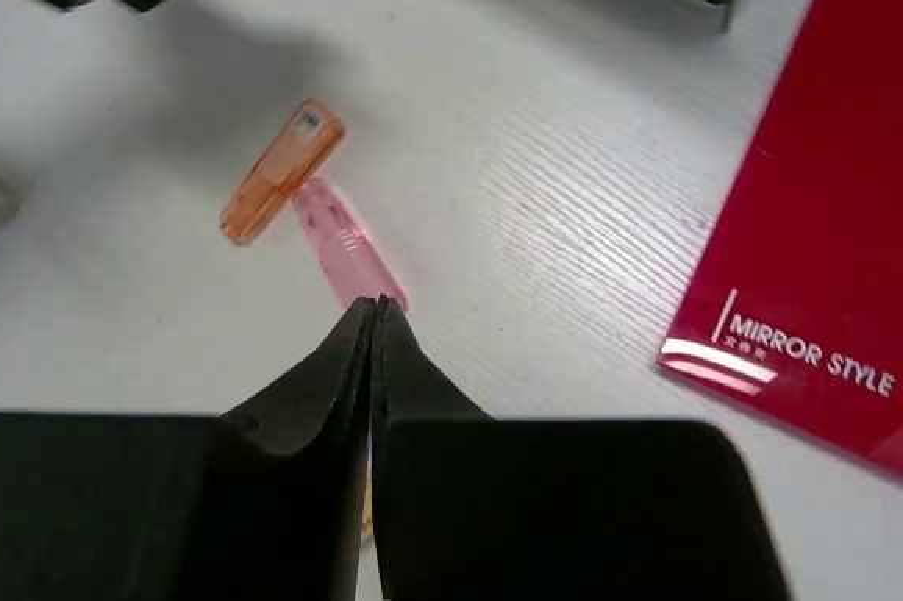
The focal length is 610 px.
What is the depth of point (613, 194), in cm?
26.8
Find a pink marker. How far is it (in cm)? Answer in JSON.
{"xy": [352, 266], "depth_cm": 28.9}
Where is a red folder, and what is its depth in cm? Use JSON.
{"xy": [789, 314], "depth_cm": 22.4}
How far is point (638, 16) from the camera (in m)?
0.282
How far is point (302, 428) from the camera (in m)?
0.074
